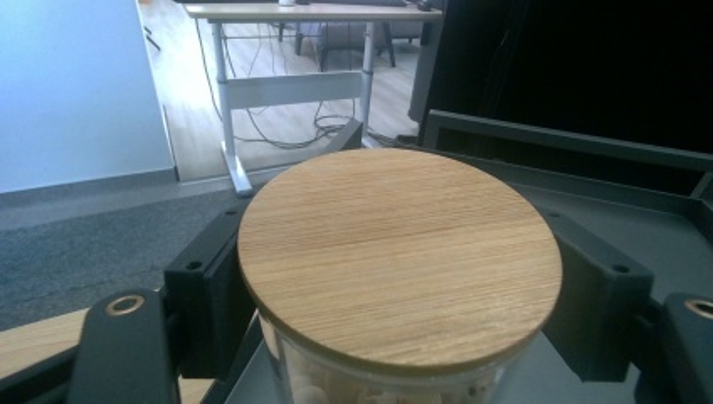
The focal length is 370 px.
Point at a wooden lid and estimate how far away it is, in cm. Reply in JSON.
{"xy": [399, 253], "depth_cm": 7.2}
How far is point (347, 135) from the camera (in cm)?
28.6
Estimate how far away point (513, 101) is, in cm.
140.6
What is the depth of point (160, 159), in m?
1.53
